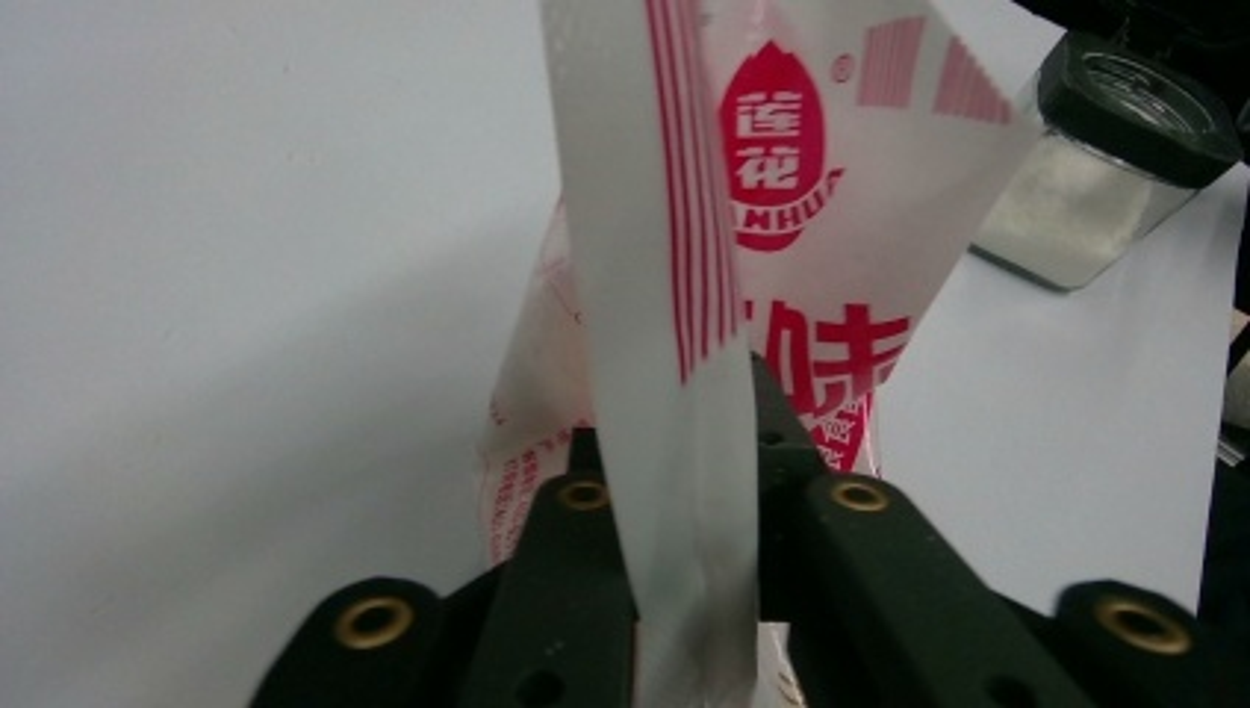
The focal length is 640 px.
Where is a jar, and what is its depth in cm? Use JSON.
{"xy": [1139, 143], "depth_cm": 24.4}
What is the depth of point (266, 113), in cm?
25.3
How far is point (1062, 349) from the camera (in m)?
0.281
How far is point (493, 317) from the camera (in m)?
0.220
